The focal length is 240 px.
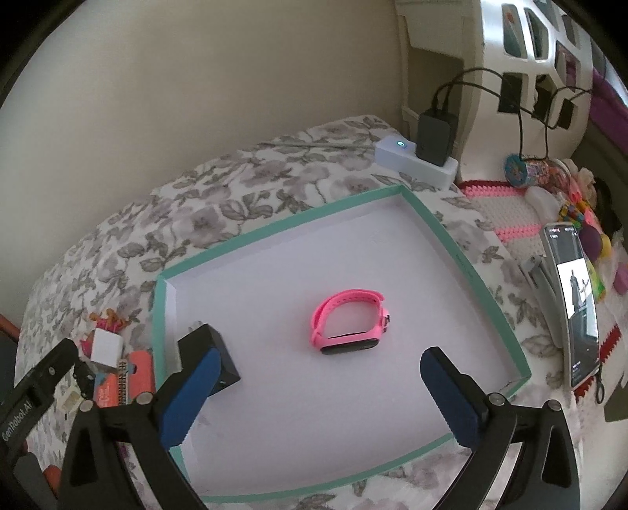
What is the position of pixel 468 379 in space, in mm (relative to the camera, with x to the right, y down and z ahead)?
(57, 39, 74)

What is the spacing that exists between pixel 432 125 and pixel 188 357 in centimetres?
33.4

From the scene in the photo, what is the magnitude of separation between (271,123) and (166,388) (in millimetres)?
482

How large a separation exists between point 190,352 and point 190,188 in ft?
1.007

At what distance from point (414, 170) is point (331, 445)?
0.313m

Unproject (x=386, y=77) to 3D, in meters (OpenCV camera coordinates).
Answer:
(0.142, -0.418, 0.362)

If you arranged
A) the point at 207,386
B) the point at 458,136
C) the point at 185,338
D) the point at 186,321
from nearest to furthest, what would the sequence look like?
the point at 207,386 → the point at 185,338 → the point at 186,321 → the point at 458,136

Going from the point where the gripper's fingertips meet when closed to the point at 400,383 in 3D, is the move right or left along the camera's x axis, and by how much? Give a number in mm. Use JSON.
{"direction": "right", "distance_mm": 61}

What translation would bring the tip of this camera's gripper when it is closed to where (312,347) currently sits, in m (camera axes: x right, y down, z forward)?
(-0.006, 0.020, 0.060)

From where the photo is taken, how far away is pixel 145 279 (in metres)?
0.264

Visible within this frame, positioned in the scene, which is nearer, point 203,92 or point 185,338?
point 185,338

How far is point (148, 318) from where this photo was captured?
23.2cm

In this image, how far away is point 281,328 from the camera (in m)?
0.201

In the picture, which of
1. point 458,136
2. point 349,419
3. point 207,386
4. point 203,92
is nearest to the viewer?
point 207,386

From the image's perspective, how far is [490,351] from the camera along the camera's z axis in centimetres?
15.7

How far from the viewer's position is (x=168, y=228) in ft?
0.953

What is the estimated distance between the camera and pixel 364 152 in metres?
0.326

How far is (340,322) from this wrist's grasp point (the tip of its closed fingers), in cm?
6.9

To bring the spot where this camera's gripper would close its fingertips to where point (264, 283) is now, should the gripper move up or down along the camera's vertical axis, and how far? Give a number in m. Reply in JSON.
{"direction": "up", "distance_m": 0.030}

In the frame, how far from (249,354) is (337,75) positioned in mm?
494

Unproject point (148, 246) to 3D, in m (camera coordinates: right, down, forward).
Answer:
(-0.252, -0.045, 0.293)

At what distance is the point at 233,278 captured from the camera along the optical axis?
0.771ft

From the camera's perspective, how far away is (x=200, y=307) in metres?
0.224

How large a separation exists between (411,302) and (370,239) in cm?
7.7

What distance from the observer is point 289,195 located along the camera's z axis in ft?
0.940

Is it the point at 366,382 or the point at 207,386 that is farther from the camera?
the point at 366,382

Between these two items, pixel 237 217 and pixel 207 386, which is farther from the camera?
pixel 237 217
